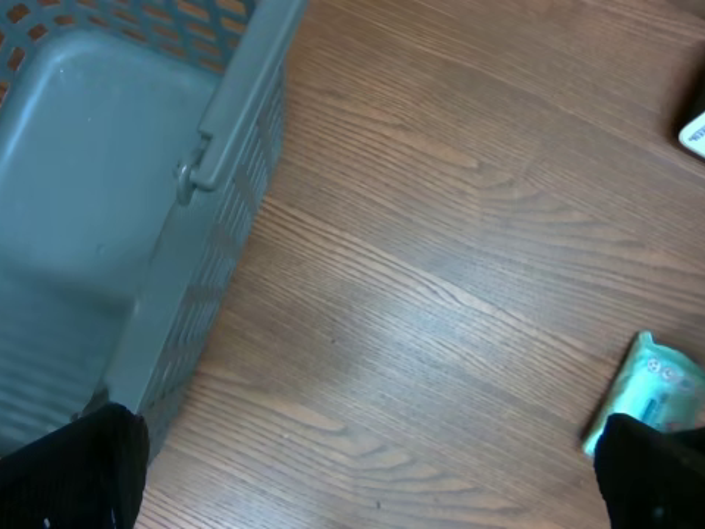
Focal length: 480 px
What is the lateral distance, with direction, from the gripper tips to the small teal packet? (Unit: cm)

27.3 centimetres to the right

How far ahead of your fingertips is the small teal packet, counting only the way the gripper faces? (Unit: cm)

around 27.4 centimetres

